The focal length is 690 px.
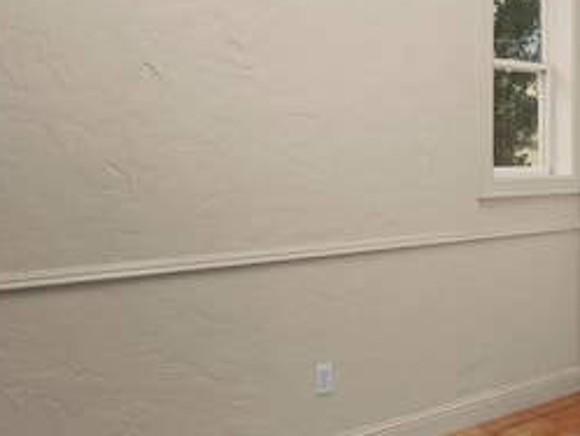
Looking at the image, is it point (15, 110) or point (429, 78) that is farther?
point (429, 78)

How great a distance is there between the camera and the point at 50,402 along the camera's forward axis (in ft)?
7.62

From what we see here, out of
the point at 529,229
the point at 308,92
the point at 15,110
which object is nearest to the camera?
the point at 15,110

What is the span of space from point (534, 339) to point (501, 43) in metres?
1.45

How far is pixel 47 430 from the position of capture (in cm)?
233

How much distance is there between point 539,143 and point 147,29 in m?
2.02

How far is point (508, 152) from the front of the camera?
10.8 ft

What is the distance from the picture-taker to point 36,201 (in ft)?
7.40

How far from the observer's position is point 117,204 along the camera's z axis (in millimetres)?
2350

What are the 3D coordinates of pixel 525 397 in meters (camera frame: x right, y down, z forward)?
(1.13, 0.86, 3.25)

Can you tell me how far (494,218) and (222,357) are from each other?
1.37m

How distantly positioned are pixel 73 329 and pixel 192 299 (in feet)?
1.22

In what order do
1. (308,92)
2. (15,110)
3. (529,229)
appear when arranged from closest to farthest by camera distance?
(15,110) → (308,92) → (529,229)

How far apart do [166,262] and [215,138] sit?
0.44m

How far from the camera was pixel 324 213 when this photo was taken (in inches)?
106

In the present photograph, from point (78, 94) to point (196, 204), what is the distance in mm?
508

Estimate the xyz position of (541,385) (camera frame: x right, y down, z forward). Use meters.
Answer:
(1.23, 0.82, 3.29)

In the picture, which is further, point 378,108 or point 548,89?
point 548,89

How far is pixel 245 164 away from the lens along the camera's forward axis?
8.27 ft

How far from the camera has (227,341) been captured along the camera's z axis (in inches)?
101

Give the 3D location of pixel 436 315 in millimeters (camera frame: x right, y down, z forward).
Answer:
(647, 420, 2982)

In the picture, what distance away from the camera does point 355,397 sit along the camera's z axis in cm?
283

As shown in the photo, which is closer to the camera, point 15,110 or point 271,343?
point 15,110
